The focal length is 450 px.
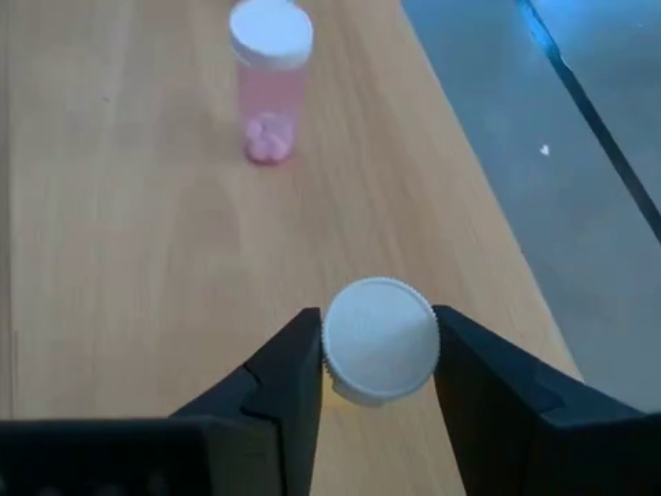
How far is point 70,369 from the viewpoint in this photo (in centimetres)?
14.7

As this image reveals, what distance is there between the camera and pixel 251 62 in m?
0.142

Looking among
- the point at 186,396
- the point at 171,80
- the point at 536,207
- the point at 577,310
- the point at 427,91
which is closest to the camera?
the point at 186,396

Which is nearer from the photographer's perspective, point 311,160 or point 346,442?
point 346,442

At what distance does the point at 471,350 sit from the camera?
0.079 meters

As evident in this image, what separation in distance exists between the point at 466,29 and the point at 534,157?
640 millimetres

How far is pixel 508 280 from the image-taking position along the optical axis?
0.184m

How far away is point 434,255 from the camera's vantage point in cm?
18.4

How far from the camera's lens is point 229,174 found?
18.5cm

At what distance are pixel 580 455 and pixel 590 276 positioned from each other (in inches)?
61.12

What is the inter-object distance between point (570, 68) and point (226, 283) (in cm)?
206.2

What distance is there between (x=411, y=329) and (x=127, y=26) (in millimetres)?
202

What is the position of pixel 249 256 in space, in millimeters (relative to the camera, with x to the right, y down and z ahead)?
(-31, 3, 172)

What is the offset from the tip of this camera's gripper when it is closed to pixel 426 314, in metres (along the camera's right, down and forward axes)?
(0.008, -0.004, -0.012)

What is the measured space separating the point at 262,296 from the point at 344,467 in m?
0.065

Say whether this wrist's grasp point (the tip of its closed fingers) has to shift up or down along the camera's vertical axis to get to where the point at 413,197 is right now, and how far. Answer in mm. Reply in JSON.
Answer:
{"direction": "up", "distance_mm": 40}

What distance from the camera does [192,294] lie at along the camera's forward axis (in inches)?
6.39

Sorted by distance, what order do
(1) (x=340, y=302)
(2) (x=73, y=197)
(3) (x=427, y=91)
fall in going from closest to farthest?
1. (1) (x=340, y=302)
2. (2) (x=73, y=197)
3. (3) (x=427, y=91)

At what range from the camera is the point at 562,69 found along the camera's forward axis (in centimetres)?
178.2

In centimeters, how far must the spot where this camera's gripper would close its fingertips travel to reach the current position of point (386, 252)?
7.5

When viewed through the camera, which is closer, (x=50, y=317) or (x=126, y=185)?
(x=50, y=317)

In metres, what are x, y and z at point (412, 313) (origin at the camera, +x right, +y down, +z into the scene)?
(0.018, 0.014, 0.097)

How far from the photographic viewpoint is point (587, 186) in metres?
1.536

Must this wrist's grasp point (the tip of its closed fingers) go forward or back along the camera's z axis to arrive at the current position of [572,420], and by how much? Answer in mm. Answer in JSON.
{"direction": "back", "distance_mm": 53}

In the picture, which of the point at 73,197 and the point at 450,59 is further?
the point at 450,59

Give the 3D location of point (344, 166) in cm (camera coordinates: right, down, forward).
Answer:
(0.6, -3.6, 19.6)

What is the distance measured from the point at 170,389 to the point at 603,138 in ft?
6.253
